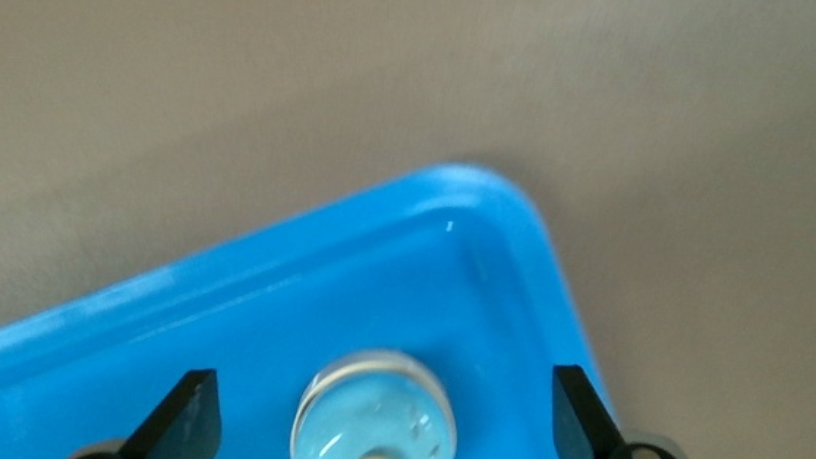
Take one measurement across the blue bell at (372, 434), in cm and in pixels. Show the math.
Actual size ≈ 6.1 cm
Opposite edges: (290, 434), (456, 434)
Apparent size = 456 - 290 = 166 px
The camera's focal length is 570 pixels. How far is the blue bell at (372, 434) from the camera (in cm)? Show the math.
Distance from the camera = focal length × actual size / apparent size = 570 × 6.1 / 166 = 20.9 cm
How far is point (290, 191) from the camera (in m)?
0.23
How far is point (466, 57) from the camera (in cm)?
23.2
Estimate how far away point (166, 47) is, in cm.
22.3
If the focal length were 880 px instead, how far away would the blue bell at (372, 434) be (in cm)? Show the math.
Distance from the camera = focal length × actual size / apparent size = 880 × 6.1 / 166 = 32.3 cm
